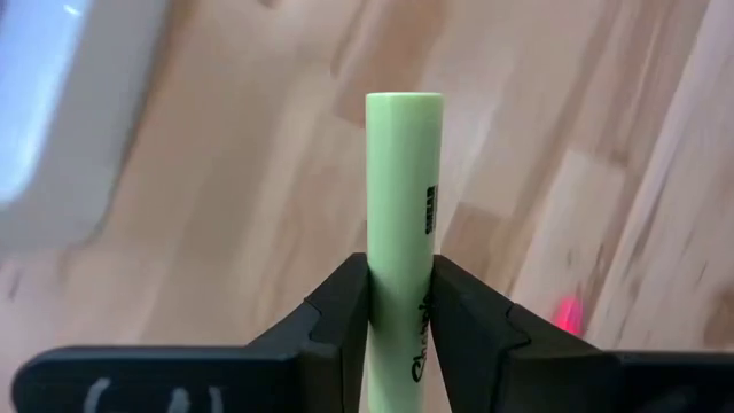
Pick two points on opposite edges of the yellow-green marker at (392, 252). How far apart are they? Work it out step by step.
Real size ≈ 1.6 cm
Opposite edges: (366, 252), (433, 252)
Size in pixels = 433 - 366 = 67 px
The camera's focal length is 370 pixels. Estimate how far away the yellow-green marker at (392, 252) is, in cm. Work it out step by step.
Distance from the camera = focal length · real size / size in pixels = 370 · 1.6 / 67 = 8.8 cm
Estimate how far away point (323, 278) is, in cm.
20.0
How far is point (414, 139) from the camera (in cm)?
7.9
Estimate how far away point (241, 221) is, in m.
0.203
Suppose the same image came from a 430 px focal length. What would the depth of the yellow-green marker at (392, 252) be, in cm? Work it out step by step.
Distance from the camera = focal length · real size / size in pixels = 430 · 1.6 / 67 = 10.3 cm
